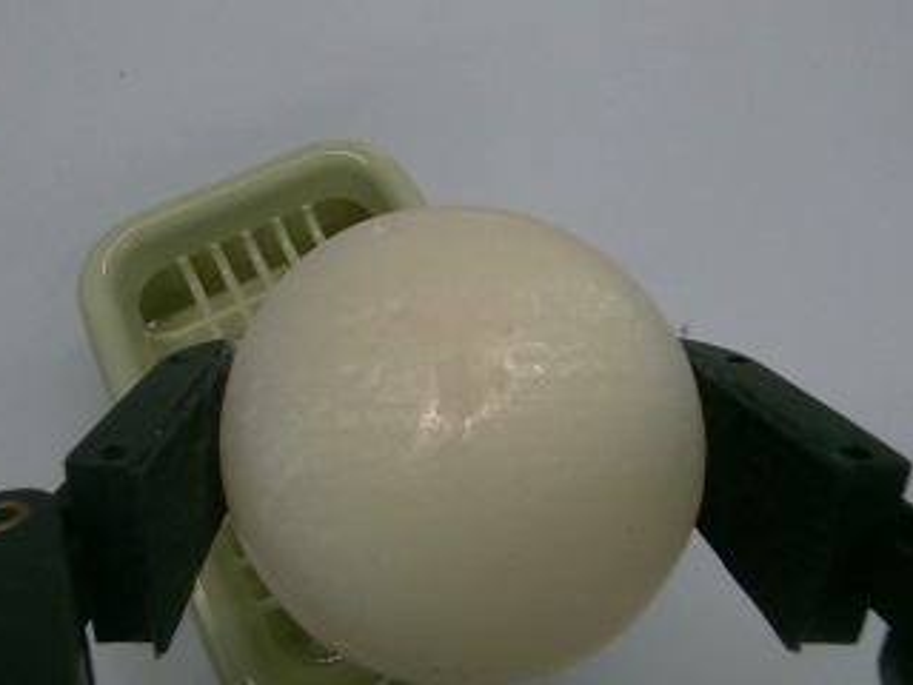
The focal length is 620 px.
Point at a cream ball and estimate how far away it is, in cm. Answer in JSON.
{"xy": [463, 440], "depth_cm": 7.1}
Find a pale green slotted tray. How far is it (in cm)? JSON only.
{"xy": [186, 264], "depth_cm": 15.9}
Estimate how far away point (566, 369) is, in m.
0.074
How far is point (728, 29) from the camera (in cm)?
22.3
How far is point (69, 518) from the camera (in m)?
0.066
